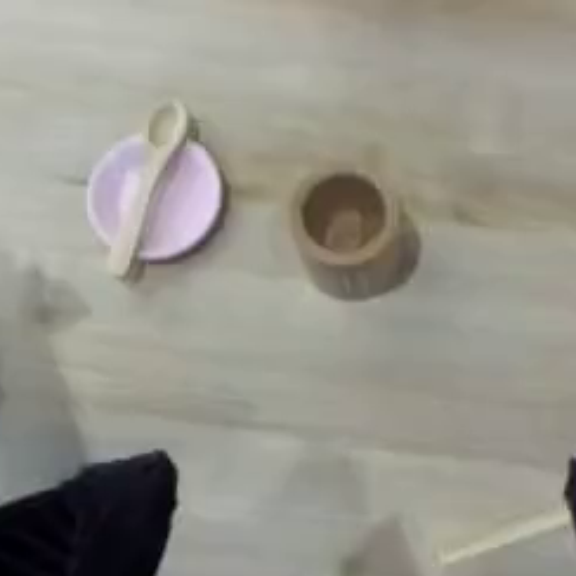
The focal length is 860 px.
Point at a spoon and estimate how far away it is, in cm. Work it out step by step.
Position in the image: (171, 119)
Opposite edges: (109, 270), (179, 103)
Apparent size = sqrt((179 - 109)^2 + (270 - 103)^2) = 181 px
Actual size: about 10.9 cm
Distance from the camera = focal length * actual size / apparent size = 860 * 10.9 / 181 = 51.8 cm
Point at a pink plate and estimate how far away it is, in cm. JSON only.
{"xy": [192, 192], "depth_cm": 50.4}
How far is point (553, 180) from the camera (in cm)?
49.9
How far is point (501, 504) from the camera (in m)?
0.468
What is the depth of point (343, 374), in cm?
48.6
